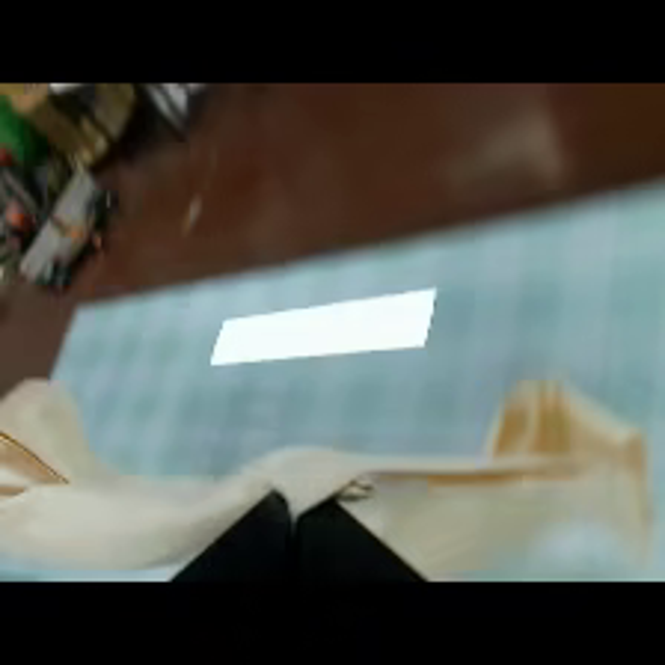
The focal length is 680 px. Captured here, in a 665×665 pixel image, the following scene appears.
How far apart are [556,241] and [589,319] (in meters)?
0.081

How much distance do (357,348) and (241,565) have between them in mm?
540

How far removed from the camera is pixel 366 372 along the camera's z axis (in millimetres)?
652

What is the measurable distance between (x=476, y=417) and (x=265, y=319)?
0.938 feet

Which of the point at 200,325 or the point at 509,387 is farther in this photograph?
the point at 200,325

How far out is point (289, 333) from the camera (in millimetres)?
733

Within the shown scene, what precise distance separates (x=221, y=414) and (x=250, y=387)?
0.044 meters

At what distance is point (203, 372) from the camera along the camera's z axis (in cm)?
78.4

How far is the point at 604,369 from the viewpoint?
0.522 metres

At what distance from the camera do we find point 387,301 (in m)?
0.673

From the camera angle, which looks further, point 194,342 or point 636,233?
point 194,342

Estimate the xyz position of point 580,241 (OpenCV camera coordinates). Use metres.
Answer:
(0.244, -0.107, 0.570)

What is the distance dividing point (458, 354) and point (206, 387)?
298 millimetres

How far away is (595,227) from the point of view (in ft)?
1.858

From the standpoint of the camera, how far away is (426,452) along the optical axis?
579 mm

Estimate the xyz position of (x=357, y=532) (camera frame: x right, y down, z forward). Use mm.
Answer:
(16, 37, 155)

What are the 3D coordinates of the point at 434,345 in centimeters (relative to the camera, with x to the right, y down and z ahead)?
(13.3, -2.2, 61.9)

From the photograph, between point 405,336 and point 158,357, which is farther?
point 158,357

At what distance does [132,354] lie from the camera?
0.877 meters

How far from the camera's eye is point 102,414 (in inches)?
33.41

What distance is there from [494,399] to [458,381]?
0.038 m
